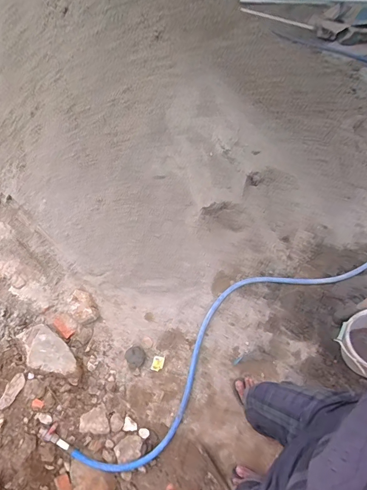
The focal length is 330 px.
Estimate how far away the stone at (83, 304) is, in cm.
161.8
